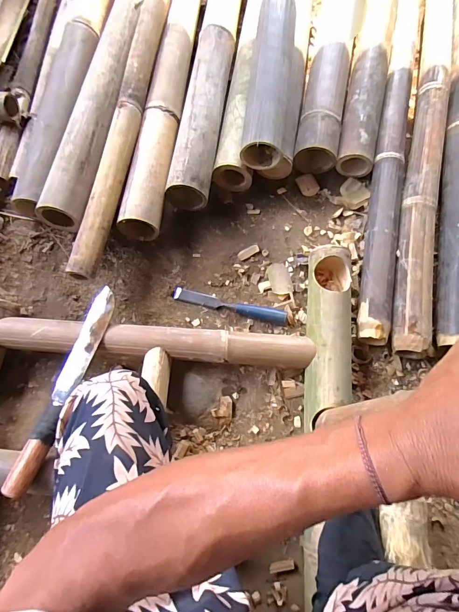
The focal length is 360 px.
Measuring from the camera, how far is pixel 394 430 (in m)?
0.189

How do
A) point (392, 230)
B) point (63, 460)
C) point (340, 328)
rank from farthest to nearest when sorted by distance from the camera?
point (392, 230) → point (340, 328) → point (63, 460)

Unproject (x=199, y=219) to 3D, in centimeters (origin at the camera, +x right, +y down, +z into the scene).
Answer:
(-6.4, -18.3, 76.5)

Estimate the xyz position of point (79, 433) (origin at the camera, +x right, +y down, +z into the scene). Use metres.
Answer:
(-0.196, 0.166, 0.468)

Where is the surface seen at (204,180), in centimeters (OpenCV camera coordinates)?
(-5.0, -24.4, 69.9)

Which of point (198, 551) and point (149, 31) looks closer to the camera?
point (198, 551)

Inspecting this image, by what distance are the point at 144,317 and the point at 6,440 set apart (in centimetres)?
31.4

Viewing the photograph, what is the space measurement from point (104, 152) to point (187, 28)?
1.314 feet

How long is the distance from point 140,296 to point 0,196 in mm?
396

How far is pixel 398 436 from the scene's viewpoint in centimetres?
18.6

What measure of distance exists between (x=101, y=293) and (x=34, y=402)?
0.235 meters

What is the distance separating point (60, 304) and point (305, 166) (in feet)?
1.951

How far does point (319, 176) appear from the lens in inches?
31.10

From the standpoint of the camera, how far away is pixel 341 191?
77.7 cm

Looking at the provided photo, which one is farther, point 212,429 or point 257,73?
point 257,73

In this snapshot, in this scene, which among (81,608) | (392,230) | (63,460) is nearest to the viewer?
(81,608)

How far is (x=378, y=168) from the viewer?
2.430 ft

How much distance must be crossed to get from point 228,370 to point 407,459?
512 mm

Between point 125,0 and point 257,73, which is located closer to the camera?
point 257,73

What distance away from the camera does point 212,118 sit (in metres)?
0.737

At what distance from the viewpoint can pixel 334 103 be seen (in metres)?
0.751

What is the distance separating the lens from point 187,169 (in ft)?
2.229

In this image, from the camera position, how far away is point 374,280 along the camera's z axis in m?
0.658
